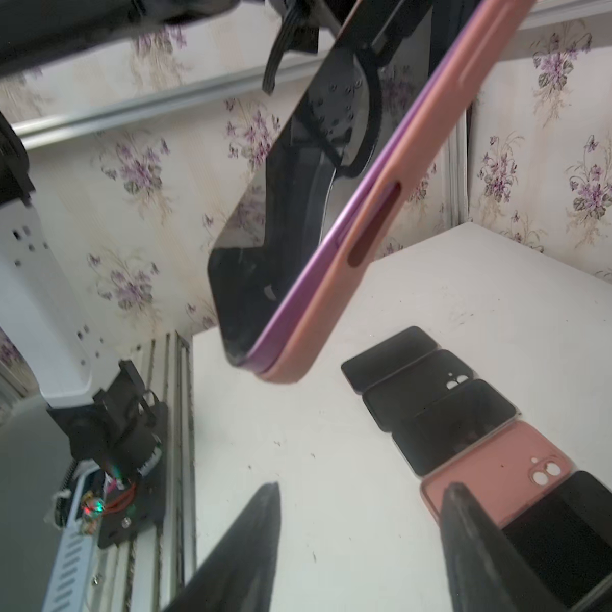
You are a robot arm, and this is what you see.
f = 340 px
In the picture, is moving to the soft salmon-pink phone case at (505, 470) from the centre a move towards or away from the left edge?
away from
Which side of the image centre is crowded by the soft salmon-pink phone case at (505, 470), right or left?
right
